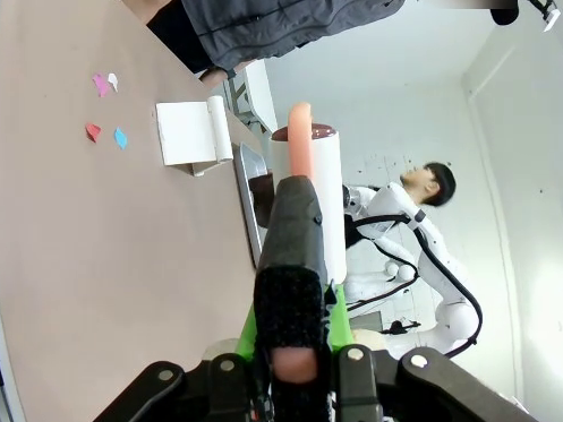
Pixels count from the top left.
between the spot at pixel (559,406) and the spot at pixel (196,194) which is further from camera
the spot at pixel (559,406)

Which sits in front relative to the camera, the spot at pixel (93,410) or the spot at pixel (24,316)?
the spot at pixel (24,316)

Any idea how far the spot at pixel (93,410) is from the spot at pixel (546,315)?
142.1 inches

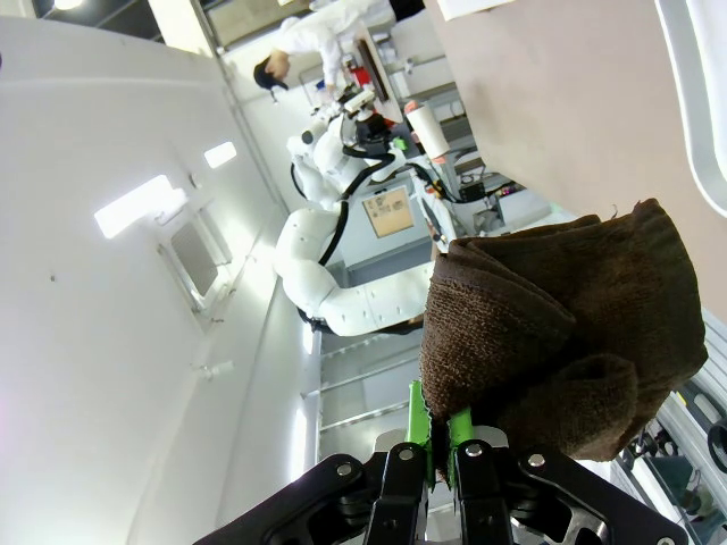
between the spot at pixel (243,391) and the spot at pixel (13,212) which is further from camera
the spot at pixel (243,391)

Which sits in front relative to the camera, the spot at pixel (511,144) or the spot at pixel (125,504)?
the spot at pixel (511,144)

Any idea how far the spot at pixel (13,212) is from the spot at pixel (381,481)?
81.2 inches

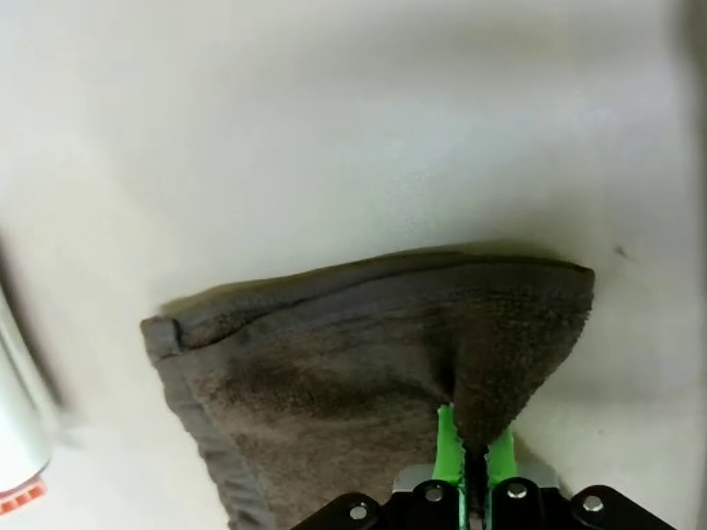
between the spot at pixel (521,126) and the spot at pixel (157,120) which is further from camera
the spot at pixel (157,120)

Any idea how far the spot at pixel (157,120) is from the spot at pixel (521,126)?
4.5 inches

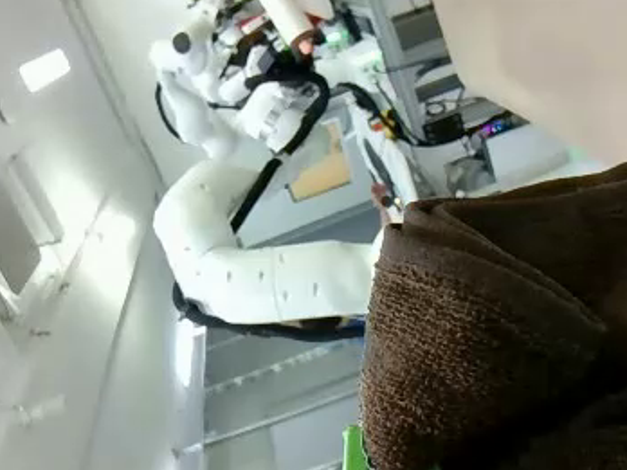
between the spot at pixel (528,467) and the spot at pixel (87,6) which is further from camera
the spot at pixel (87,6)

Any idea how far the spot at pixel (87,6) is from the spot at pixel (528,467)?
238.6 inches

